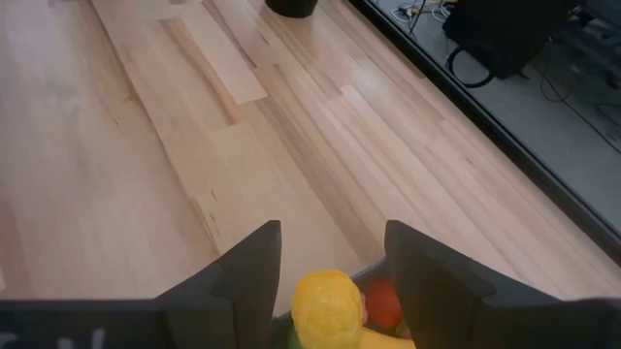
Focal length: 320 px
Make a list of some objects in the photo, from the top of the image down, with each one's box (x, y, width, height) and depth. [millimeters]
black cable: [445, 42, 54, 46], 2068 mm
yellow fruit: [292, 270, 71, 79], 179 mm
red tomato: [365, 279, 38, 51], 244 mm

